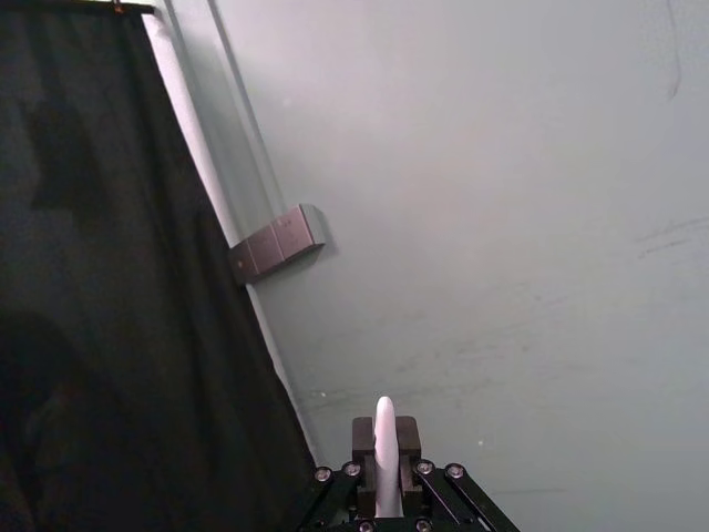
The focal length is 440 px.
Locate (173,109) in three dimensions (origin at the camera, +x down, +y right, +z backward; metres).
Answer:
(-0.367, -0.419, -1.007)

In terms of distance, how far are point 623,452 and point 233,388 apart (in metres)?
0.721

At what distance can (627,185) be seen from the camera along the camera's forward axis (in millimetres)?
566

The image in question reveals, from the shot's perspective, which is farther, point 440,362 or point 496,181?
point 440,362

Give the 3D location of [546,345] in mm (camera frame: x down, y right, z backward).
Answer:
(118, 292, -658)

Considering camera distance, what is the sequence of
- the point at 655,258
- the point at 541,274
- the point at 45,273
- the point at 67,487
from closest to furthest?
1. the point at 655,258
2. the point at 541,274
3. the point at 67,487
4. the point at 45,273

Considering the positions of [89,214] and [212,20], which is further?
[212,20]

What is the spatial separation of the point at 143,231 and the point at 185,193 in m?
0.125

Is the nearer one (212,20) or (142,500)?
(142,500)

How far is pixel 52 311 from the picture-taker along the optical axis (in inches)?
31.75

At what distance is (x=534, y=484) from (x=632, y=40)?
0.660 meters

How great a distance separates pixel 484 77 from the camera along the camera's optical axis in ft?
2.122

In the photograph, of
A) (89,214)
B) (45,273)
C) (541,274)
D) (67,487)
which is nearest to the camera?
(541,274)

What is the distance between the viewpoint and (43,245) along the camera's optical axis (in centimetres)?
82.2

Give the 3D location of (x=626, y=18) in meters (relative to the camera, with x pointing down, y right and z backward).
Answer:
(-0.312, 0.341, -0.541)

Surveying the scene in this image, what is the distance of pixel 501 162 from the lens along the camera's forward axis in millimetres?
652

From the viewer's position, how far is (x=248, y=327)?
3.193 feet

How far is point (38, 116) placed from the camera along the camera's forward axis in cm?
85.8

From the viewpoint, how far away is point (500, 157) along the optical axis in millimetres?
652

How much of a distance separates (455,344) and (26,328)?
76.4cm

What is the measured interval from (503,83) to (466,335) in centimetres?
39.4

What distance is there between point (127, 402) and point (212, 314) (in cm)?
23.5

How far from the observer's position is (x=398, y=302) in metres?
0.793
